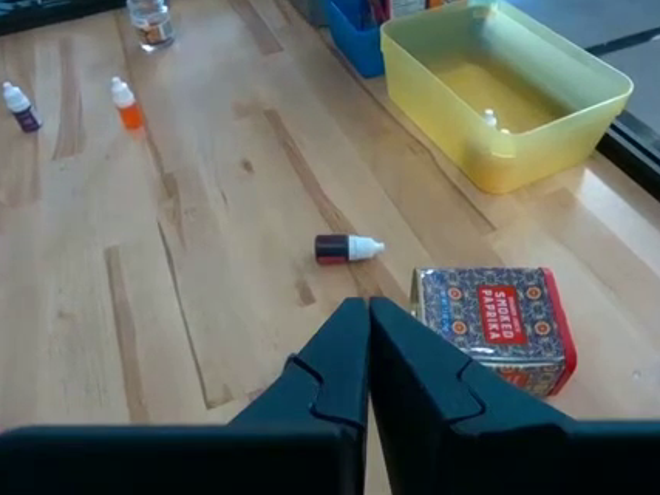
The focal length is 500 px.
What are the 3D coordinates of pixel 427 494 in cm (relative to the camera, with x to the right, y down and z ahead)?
(1.4, 3.5, 7.1)

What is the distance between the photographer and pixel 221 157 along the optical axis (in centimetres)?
44.3

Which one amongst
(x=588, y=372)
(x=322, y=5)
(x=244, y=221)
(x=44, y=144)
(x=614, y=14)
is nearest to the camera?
(x=588, y=372)

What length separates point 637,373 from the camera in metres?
0.300

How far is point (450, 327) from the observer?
27.6 cm

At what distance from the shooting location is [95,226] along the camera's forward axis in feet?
1.310

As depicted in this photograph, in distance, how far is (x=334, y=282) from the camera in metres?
0.354

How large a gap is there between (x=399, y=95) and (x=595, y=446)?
45.6 cm

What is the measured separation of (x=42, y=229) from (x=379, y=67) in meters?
0.339

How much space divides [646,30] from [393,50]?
2179 mm

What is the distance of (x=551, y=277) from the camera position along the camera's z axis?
0.291 meters

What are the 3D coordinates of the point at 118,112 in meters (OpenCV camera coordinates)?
(-0.210, -0.134, 0.496)

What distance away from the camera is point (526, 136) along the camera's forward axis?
0.353 m

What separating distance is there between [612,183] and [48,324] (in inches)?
17.12

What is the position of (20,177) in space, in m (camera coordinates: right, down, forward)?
(-0.274, -0.062, 0.441)

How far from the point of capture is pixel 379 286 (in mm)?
349

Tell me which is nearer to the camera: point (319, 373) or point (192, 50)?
point (319, 373)

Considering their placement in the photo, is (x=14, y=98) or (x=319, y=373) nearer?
(x=319, y=373)

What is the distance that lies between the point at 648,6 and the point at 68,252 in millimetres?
2621

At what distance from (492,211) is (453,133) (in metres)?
0.070

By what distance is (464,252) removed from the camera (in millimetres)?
364

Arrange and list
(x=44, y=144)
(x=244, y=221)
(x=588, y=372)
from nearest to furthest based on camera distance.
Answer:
(x=588, y=372) < (x=244, y=221) < (x=44, y=144)
